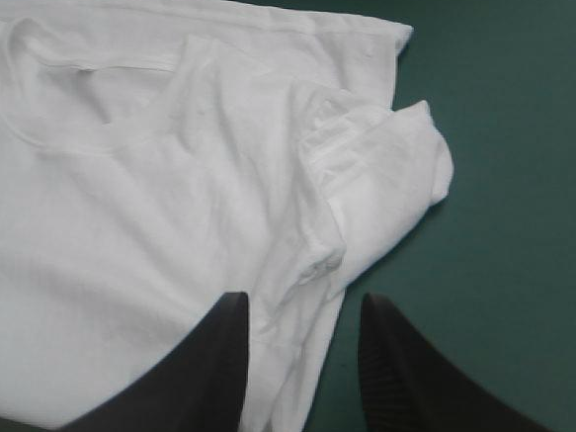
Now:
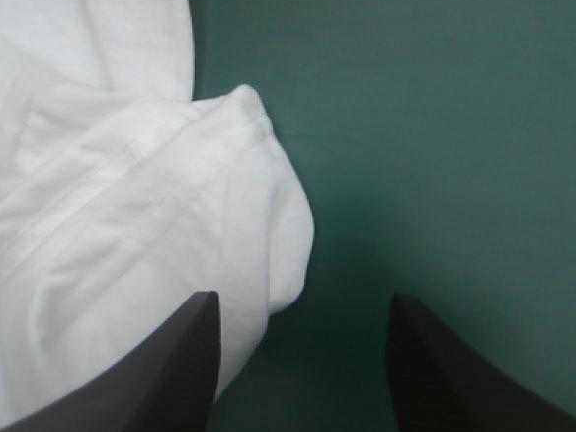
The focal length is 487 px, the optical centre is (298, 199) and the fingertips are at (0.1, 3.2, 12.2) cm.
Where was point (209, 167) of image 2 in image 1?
[409, 128]
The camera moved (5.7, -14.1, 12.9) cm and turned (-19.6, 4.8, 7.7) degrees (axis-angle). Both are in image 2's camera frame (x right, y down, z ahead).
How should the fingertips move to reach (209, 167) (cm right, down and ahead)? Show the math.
Same point in image 1: (409, 128)
Lens distortion: small
Corrected for the turn = (409, 128) rotated by (19.6, -4.8, -7.7) degrees = (354, -70)
Parallax in y = -70 - 167 = -237 px
Pixels from centre = -70 - 199 = -269 px
Depth = (focal length * move down - pixels from centre * move ahead) / parallax = (487 * (-14.1) - (-269) * 12.9) / (-237) = (-6866.7 - (-3470.1)) / (-237) = -3396.6 / (-237) = 14.3 cm
Right of the camera = (x - centre x) * depth / focal length = (209 - 298) * 14.3 / 487 = -2.6 cm
Down from the camera = (y - centre y) * depth / focal length = (167 - 199) * 14.3 / 487 = -0.9 cm
From the fingertips = (right, down, depth) - fingertips = (-2.6, -0.9, 14.3) - (0.1, 3.2, 12.2) = (-2.7, -4.1, 2.1) cm
Between the fingers? no
